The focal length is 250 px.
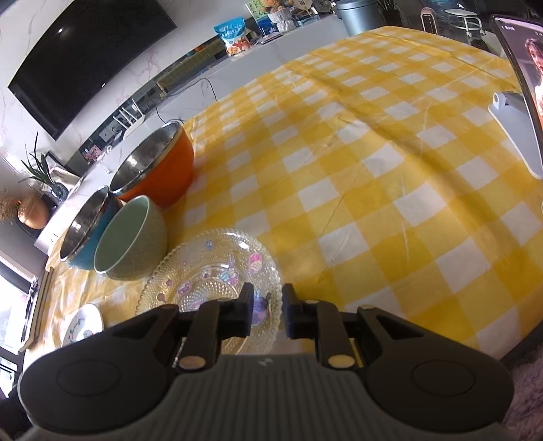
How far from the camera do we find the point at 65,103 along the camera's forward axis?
1.16m

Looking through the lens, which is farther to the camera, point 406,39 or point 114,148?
point 114,148

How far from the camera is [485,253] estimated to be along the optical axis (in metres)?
0.11

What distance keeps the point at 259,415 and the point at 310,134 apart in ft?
0.87

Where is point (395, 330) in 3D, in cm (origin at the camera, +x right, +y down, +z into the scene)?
(4.2, 3.3, 7.1)

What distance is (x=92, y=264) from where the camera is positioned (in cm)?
27.3

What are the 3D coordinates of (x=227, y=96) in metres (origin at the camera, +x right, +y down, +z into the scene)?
(-0.083, -0.276, 0.477)

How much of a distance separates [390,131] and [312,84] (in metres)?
0.18

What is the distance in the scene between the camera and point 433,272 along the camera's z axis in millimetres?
127

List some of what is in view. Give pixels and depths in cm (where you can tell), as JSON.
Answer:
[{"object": "yellow checked tabletop", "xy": [373, 163], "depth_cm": 19.7}, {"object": "stand", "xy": [519, 101]}]

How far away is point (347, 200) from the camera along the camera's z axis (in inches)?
7.41

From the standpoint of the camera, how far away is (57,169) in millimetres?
1440

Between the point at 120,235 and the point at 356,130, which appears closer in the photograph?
the point at 356,130

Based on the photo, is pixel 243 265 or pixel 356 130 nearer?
pixel 243 265

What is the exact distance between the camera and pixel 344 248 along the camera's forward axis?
6.58 inches

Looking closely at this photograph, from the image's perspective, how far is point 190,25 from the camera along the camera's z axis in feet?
3.81

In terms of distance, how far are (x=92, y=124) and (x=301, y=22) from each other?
159.0cm

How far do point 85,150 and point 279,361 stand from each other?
7.165 ft
